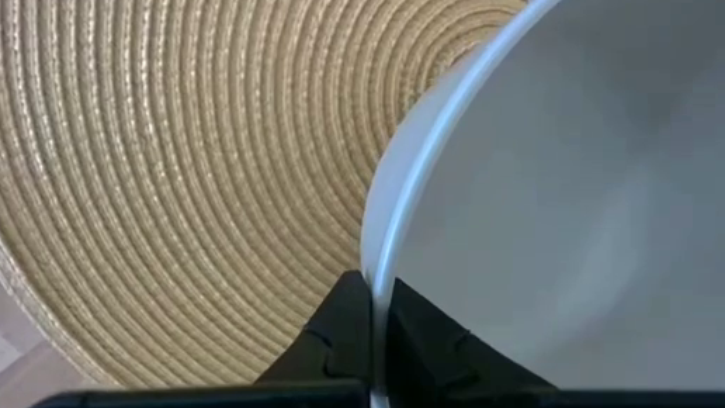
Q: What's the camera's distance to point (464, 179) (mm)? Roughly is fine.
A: Maybe 136 mm.
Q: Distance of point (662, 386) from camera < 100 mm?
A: nope
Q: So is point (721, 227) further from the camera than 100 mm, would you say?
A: yep
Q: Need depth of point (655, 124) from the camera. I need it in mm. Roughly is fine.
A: Point (655, 124) sits about 153 mm away.
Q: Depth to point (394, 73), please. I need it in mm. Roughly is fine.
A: Its depth is about 165 mm.
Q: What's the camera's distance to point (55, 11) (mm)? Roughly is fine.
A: It's 132 mm away.
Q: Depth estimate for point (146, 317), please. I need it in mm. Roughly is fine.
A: 163 mm from the camera.
